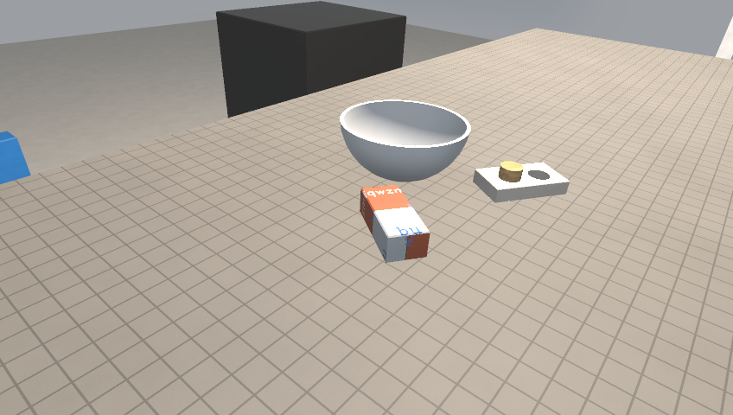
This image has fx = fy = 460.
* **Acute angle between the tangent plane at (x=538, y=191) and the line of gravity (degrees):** 0
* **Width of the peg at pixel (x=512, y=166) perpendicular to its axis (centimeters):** 1.7
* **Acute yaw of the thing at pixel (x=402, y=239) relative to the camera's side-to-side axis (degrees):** 74
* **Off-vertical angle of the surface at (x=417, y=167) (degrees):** 25
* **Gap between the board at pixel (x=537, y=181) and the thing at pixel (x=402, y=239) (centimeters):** 7.4
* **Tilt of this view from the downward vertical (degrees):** 59
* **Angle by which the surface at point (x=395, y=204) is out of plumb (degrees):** 90
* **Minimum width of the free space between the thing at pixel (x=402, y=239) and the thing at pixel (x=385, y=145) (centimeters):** 1.7
